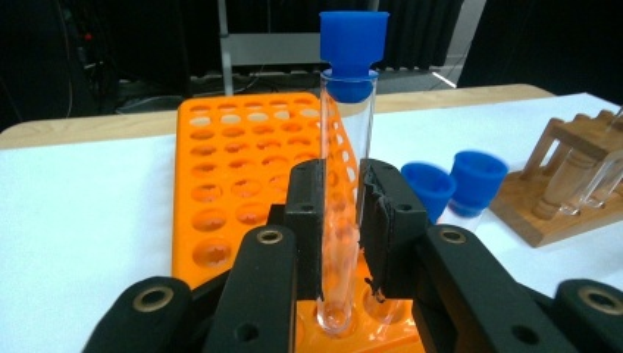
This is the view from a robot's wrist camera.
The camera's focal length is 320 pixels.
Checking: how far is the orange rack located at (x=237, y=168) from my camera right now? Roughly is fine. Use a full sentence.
Measured from the camera, the orange rack located at (x=237, y=168) is 21 cm away.

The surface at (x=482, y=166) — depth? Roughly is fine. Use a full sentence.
The estimated depth of the surface at (x=482, y=166) from the camera is 10 cm.

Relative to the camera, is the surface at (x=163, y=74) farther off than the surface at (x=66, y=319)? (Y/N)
Y

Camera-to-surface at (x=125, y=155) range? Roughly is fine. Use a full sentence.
The depth of the surface at (x=125, y=155) is 29 cm.

